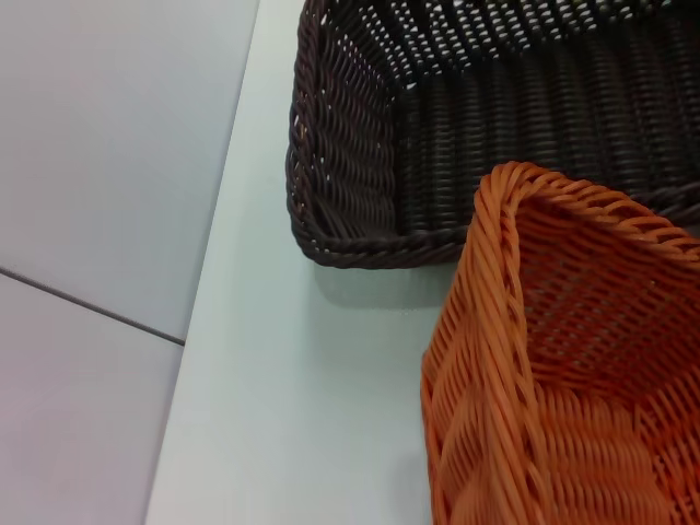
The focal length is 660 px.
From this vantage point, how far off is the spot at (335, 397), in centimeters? About 43.3 centimeters.
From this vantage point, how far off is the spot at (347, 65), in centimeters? About 46.9 centimeters.
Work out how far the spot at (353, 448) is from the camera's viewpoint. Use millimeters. I'd say 416 millimeters.
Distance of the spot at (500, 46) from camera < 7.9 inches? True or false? False.
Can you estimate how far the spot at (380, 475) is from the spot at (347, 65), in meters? It comes to 0.276 meters.
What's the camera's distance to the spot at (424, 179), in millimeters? It's about 460 millimeters away.
